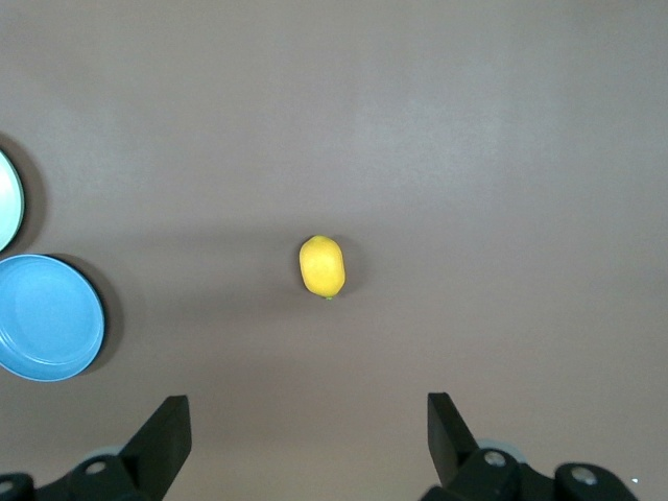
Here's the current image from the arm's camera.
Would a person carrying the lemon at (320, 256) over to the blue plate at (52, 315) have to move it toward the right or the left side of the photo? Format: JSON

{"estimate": "left"}

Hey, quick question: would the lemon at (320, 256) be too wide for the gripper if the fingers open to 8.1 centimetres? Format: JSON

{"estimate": false}

